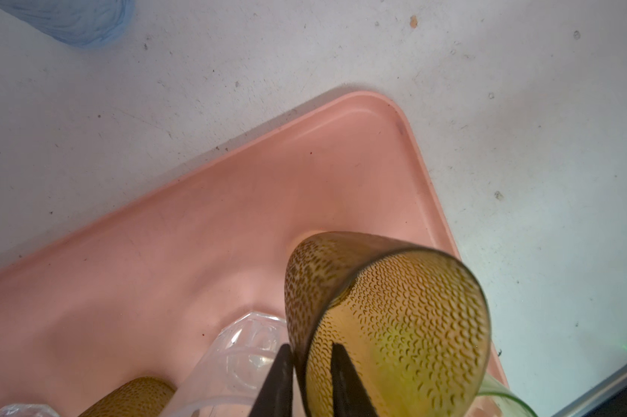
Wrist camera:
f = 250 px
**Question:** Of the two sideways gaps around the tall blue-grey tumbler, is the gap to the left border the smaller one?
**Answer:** yes

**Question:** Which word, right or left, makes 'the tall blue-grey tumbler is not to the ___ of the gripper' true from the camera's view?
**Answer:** right

